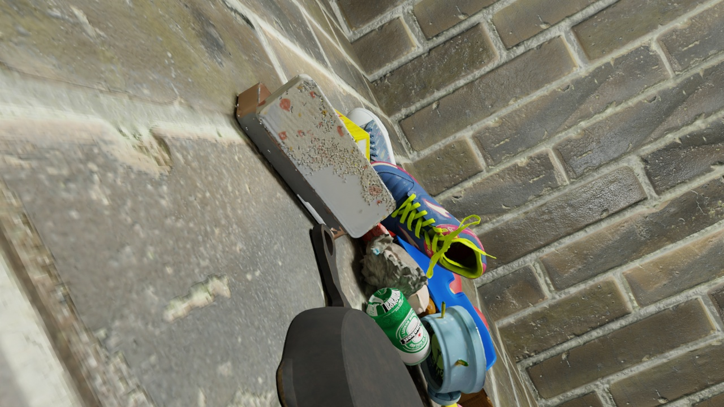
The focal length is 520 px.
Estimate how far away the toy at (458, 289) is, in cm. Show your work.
Edge pixels: (447, 285), (488, 327)
Real size parallel to the image plane: about 12.4 cm
Apparent size = sqrt((488 - 447)^2 + (327 - 285)^2) = 59 px
Distance from the camera = focal length * real size / apparent size = 520 * 12.4 / 59 = 109.3 cm
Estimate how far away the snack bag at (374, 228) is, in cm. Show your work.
Edge pixels: (373, 179), (373, 238)
Real size parallel to the image plane: about 9.0 cm
Apparent size = 238 - 179 = 59 px
Distance from the camera = focal length * real size / apparent size = 520 * 9.0 / 59 = 79.3 cm
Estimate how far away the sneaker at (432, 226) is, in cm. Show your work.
Edge pixels: (372, 160), (478, 277)
Real size parallel to the image plane: about 22.9 cm
Apparent size = sqrt((478 - 372)^2 + (277 - 160)^2) = 158 px
Distance from the camera = focal length * real size / apparent size = 520 * 22.9 / 158 = 75.4 cm
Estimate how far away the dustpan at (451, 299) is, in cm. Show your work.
Edge pixels: (411, 246), (487, 369)
Real size parallel to the image plane: about 25.6 cm
Apparent size = sqrt((487 - 411)^2 + (369 - 246)^2) = 145 px
Distance from the camera = focal length * real size / apparent size = 520 * 25.6 / 145 = 91.8 cm
